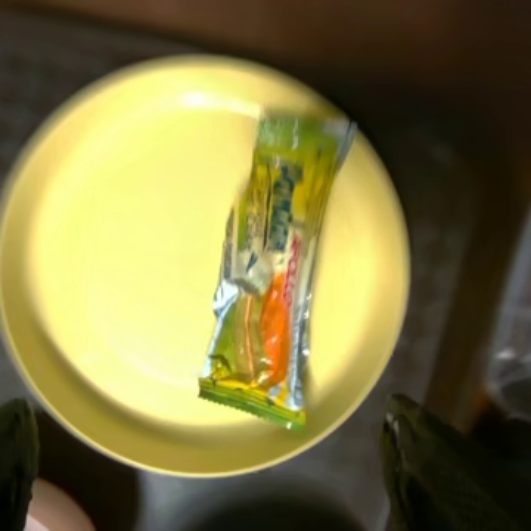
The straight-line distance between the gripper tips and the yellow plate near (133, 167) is 15.5 cm.
